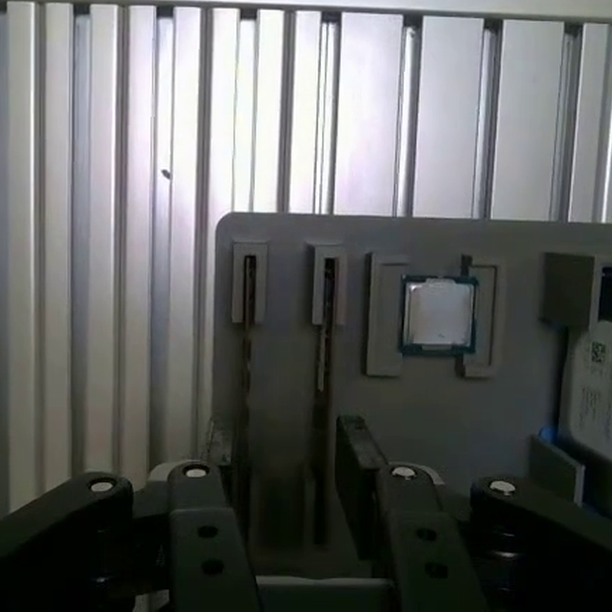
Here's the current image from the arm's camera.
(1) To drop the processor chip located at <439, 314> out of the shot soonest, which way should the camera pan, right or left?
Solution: Left
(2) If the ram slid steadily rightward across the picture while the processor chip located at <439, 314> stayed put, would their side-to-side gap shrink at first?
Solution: Yes
